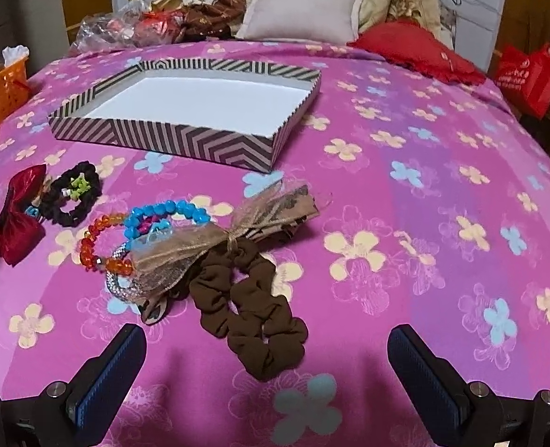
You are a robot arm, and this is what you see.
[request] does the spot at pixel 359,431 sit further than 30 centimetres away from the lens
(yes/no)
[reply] no
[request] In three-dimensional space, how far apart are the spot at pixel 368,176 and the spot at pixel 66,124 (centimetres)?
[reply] 36.0 centimetres
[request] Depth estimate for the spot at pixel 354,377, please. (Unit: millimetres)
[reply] 136 millimetres
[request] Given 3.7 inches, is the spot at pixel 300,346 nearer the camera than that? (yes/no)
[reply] no
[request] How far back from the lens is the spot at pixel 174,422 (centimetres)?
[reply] 11.4 centimetres
